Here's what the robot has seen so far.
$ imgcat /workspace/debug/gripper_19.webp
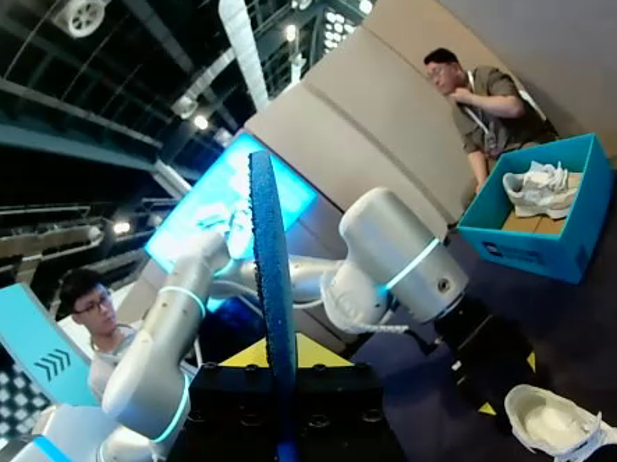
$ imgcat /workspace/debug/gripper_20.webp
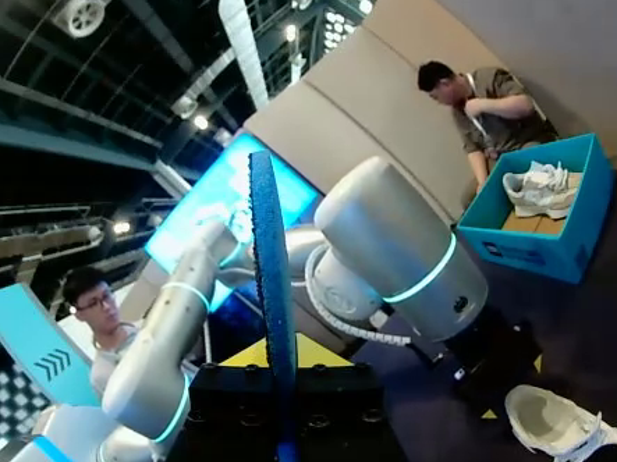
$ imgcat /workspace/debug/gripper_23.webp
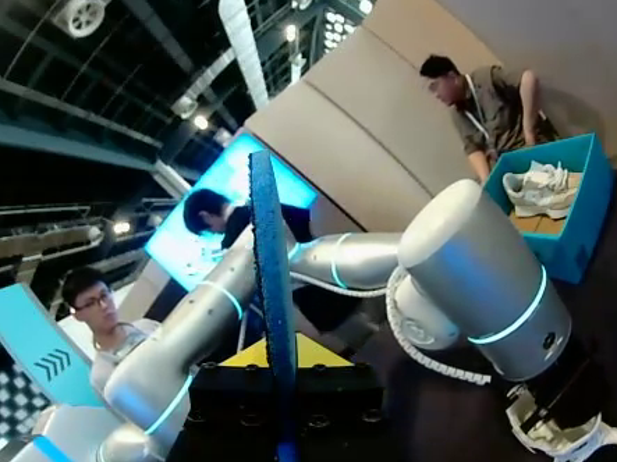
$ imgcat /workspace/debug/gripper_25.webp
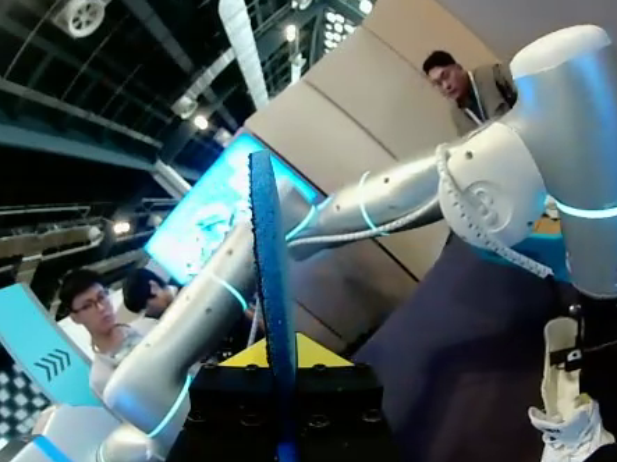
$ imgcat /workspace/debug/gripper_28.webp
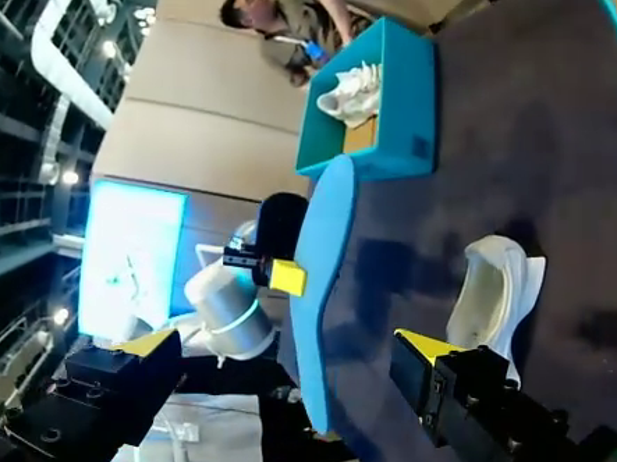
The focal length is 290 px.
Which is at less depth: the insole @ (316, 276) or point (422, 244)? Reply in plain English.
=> The insole @ (316, 276), I think.
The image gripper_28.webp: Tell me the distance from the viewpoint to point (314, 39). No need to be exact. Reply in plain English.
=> Approximately 1.3 meters.
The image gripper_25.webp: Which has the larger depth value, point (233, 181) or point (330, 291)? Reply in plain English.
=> I think point (330, 291).
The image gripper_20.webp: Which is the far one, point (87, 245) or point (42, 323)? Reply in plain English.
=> That would be point (87, 245).
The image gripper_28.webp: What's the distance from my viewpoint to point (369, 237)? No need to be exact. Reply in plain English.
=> Depth: 0.7 meters.
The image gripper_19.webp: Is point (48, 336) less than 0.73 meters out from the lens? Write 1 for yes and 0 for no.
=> 0
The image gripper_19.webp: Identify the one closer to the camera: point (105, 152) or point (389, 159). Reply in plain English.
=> Point (389, 159) is closest.
